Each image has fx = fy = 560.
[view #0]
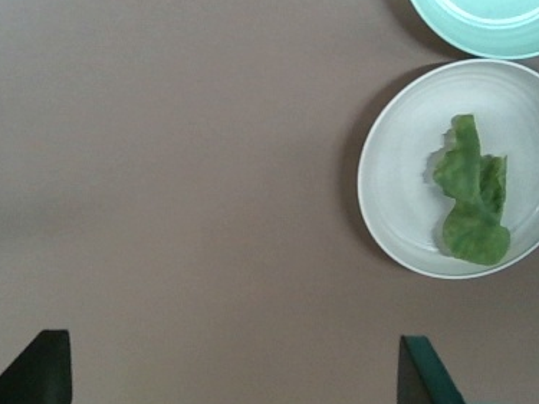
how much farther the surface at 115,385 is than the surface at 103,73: 107 mm
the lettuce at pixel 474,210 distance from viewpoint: 471 mm
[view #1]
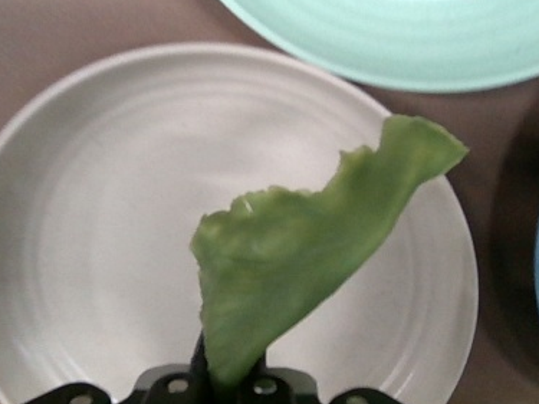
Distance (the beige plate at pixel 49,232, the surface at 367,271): 129 mm
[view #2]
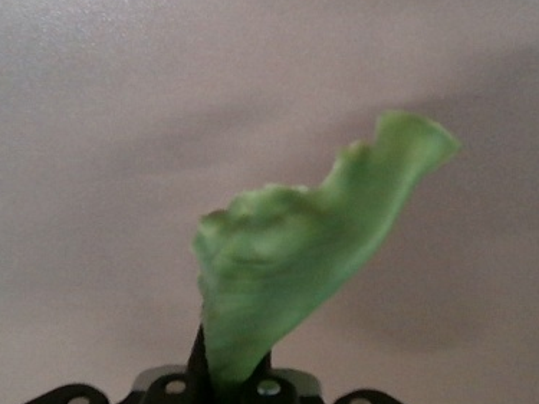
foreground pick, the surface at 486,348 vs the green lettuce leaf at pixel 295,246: the green lettuce leaf at pixel 295,246
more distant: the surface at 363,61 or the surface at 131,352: the surface at 131,352
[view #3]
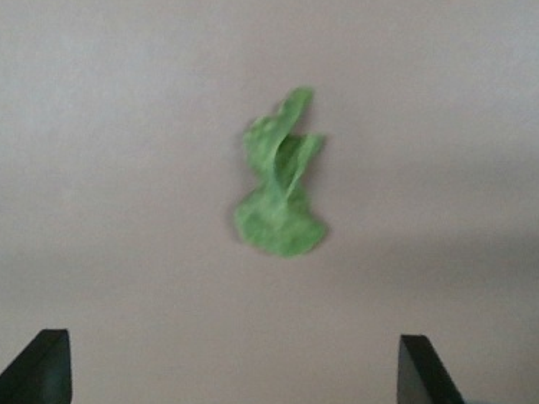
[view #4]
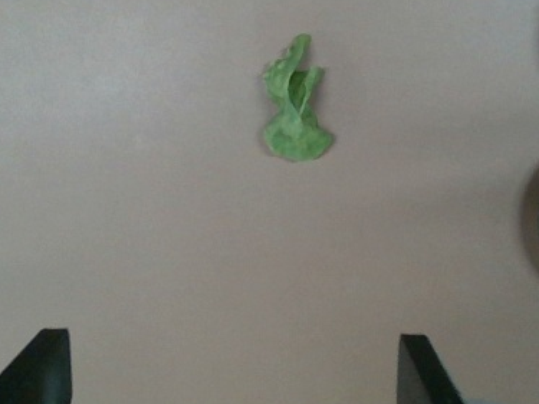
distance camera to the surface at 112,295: 655 mm
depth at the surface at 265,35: 586 mm
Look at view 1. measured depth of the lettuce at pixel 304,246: 133 mm
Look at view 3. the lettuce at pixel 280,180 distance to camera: 423 mm
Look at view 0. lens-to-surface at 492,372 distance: 588 mm
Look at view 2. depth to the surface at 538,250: 238 mm
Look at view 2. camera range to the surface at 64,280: 260 mm
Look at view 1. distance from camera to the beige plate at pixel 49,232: 227 mm
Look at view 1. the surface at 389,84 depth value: 182 mm
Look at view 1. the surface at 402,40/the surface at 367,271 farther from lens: the surface at 367,271
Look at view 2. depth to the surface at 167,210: 242 mm
